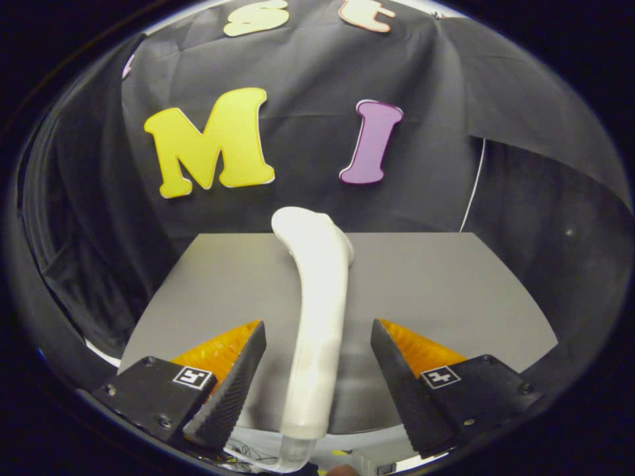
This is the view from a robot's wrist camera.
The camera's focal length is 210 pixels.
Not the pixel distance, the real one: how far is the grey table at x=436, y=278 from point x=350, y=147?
46.6 cm

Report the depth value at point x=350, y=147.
53.9 cm

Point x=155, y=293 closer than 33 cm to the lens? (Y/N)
Y

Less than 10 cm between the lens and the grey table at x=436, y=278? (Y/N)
N

